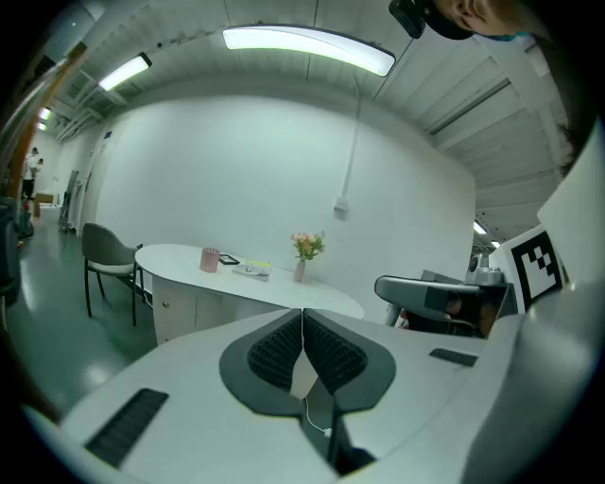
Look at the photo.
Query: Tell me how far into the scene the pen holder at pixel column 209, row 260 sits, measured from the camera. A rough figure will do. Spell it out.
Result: six hundred four millimetres
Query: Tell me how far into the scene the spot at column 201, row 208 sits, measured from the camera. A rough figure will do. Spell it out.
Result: one thousand twenty-seven millimetres
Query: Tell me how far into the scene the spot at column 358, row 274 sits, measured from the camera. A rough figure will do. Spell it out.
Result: one thousand one hundred twenty millimetres
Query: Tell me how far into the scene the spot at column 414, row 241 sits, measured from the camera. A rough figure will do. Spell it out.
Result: one thousand one hundred fifty-four millimetres
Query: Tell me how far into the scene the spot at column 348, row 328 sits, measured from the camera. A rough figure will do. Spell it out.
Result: seventy-five millimetres
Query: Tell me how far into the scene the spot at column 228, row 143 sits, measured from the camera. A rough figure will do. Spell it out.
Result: one thousand eighteen millimetres
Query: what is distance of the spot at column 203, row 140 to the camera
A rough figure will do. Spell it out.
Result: one thousand two millimetres
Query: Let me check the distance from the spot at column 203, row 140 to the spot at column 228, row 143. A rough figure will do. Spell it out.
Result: two hundred eighty-one millimetres
